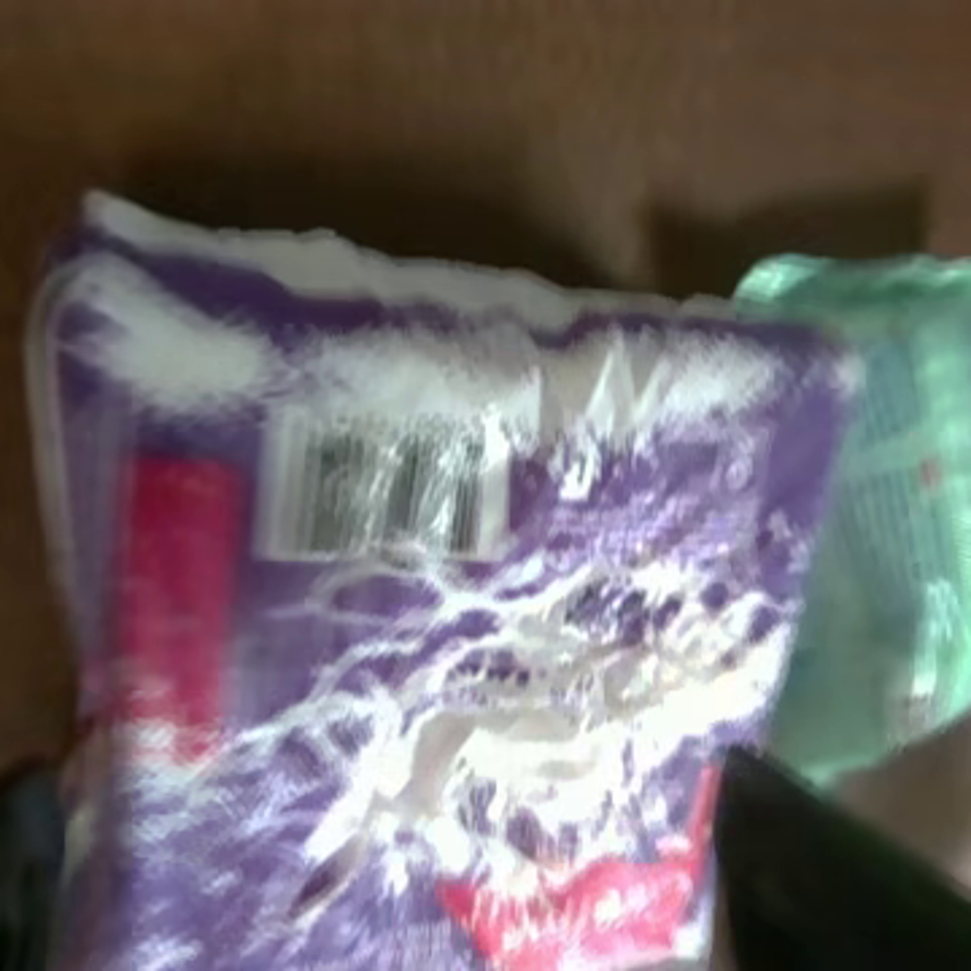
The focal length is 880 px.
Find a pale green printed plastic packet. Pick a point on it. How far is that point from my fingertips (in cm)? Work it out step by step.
Where the fingertips would meet: at (385, 797), depth ≈ 9.5 cm
Pale green printed plastic packet: at (891, 675), depth ≈ 18.8 cm
Forward = object depth − fingertip depth = 18.8 − 9.5 = 9.3 cm
Right of the fingertips ≈ 10.8 cm
Down from the fingertips ≈ 0.7 cm
Total distance = √(forward² + right² + down²) = √(9.3² + 10.8² + 0.7²) = 14.3 cm
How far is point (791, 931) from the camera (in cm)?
8.2
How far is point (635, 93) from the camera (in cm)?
18.1
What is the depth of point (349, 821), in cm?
12.4
